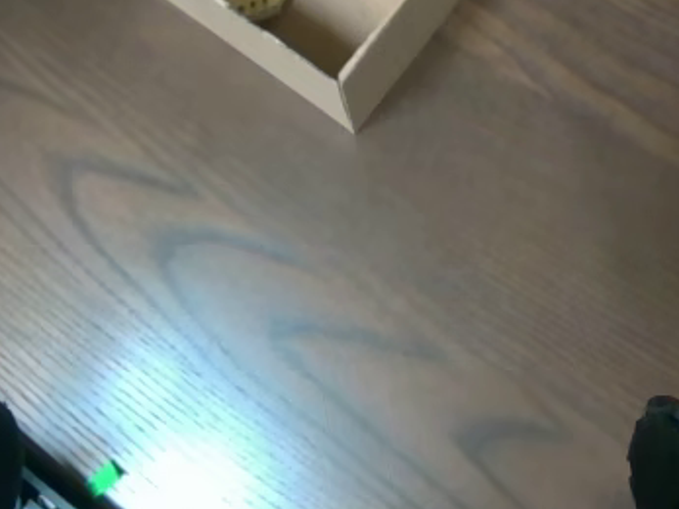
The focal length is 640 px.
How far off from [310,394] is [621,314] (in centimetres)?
20.0

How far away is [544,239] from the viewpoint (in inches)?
16.05

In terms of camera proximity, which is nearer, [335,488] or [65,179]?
[335,488]

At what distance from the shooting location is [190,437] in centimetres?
42.0

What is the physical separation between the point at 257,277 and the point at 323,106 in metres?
0.121

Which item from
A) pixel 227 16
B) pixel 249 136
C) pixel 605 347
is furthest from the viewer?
pixel 249 136

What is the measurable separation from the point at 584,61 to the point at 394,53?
0.133 metres

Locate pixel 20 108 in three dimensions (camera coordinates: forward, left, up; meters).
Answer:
(0.453, 0.235, 0.108)

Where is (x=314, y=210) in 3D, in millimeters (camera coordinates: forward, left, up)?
(425, 17, 30)

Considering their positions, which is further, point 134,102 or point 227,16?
point 134,102

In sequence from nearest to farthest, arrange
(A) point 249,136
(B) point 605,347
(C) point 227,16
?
1. (C) point 227,16
2. (B) point 605,347
3. (A) point 249,136

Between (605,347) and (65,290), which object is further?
(65,290)

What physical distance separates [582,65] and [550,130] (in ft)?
0.159

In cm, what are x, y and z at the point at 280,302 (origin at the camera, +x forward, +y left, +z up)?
(42.1, 3.9, -3.1)

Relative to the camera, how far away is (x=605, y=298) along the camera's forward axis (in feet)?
1.315

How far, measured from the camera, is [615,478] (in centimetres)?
39.2

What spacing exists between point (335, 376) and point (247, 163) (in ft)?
0.506

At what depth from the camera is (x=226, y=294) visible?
0.426m

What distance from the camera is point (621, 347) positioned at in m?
0.397

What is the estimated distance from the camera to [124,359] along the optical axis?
0.429 m

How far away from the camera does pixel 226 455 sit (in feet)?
1.367

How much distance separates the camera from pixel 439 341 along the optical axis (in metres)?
0.409

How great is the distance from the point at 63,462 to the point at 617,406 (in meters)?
0.358
